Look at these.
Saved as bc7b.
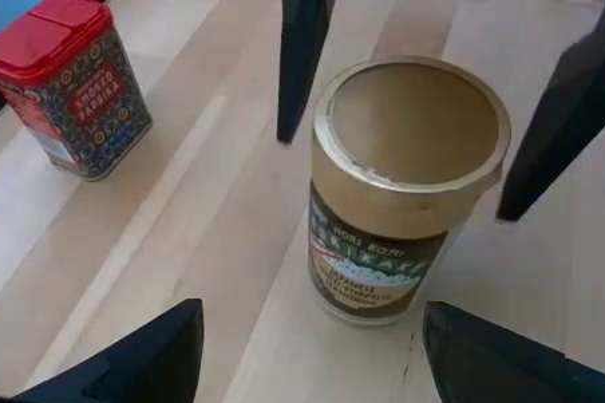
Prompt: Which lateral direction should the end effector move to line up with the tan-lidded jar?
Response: right

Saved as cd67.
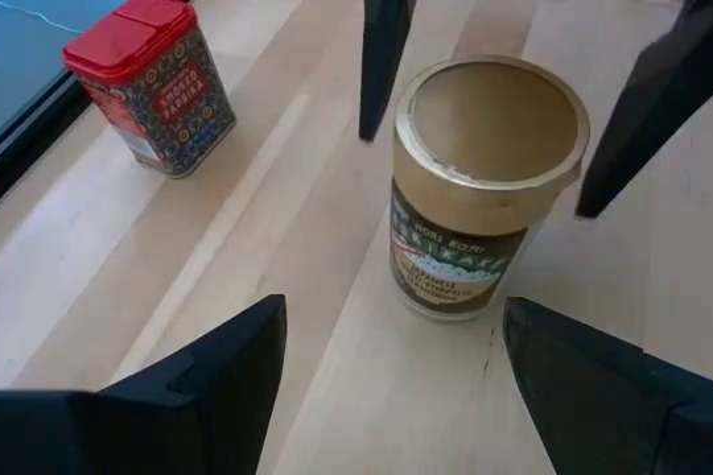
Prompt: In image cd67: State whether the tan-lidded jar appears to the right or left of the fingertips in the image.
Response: right

